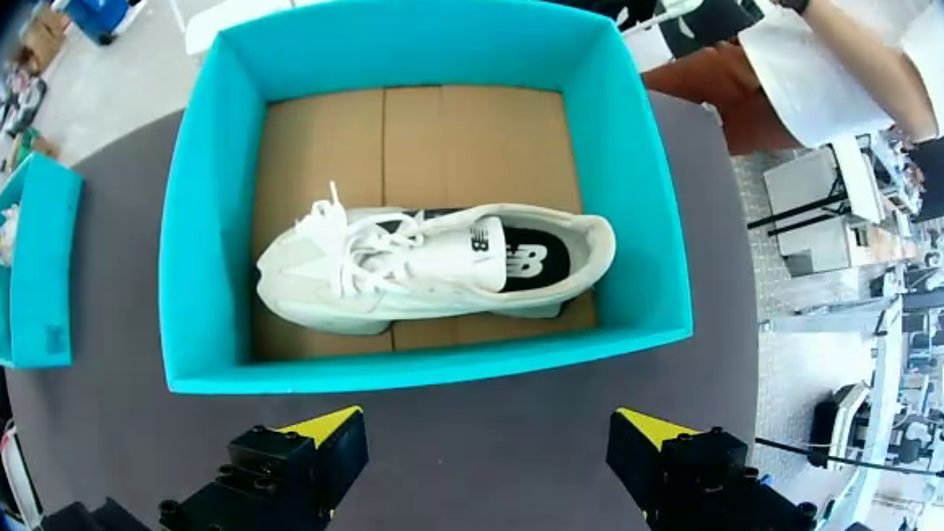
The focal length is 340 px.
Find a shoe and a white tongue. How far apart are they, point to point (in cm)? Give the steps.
Shoe: at (354, 271), depth ≈ 22.2 cm
White tongue: at (469, 254), depth ≈ 22.6 cm
Difference across the image ≈ 8.0 cm
Depth difference = 22.6 − 22.2 = 0.4 cm
Straight-line distance = √(difference across the image² + depth difference²) = √(8.0² + 0.4²) = 8.0 cm
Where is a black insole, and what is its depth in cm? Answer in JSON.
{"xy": [537, 256], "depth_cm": 27.6}
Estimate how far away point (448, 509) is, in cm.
30.6
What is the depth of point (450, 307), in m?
0.23
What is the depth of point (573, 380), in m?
0.34
